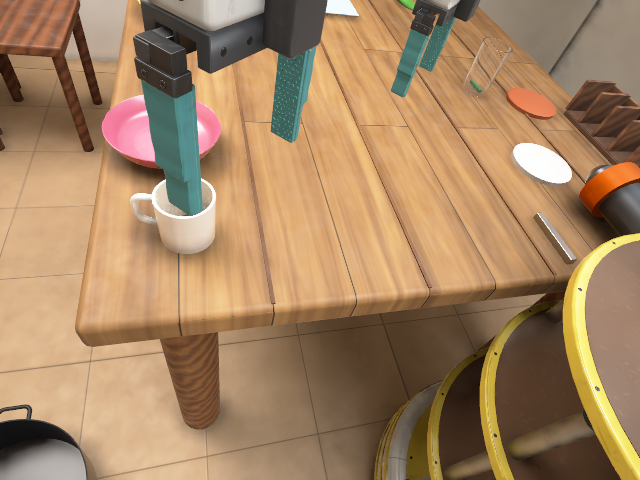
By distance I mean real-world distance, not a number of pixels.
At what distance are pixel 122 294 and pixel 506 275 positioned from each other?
0.623m

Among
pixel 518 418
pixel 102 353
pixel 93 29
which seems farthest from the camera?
pixel 93 29

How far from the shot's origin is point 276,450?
45.45 inches

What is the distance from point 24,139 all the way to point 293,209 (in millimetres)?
1669

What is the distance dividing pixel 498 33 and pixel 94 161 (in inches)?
67.91

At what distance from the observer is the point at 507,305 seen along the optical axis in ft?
5.443

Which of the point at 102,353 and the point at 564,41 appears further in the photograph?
the point at 564,41

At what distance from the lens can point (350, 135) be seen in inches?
34.30

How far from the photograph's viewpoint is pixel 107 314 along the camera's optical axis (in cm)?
51.8

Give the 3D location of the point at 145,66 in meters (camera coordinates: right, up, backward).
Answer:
(-0.088, 0.088, -0.198)

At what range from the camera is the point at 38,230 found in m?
1.460

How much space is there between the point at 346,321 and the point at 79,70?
1.959 metres

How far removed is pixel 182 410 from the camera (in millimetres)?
1043

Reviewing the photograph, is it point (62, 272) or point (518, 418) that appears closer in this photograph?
point (518, 418)

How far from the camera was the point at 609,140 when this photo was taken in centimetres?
105.5

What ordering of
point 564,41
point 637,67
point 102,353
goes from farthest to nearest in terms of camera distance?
point 564,41, point 637,67, point 102,353

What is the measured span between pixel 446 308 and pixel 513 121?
0.803m

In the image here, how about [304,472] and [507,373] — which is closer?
[507,373]

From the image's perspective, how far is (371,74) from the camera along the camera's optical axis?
1.065 meters

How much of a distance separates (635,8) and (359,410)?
9.424ft

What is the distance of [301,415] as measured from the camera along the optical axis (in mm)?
1228

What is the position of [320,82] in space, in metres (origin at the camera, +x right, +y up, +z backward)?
(0.001, 0.397, -0.989)

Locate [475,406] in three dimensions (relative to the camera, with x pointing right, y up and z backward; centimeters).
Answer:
(35.3, -37.8, -89.0)
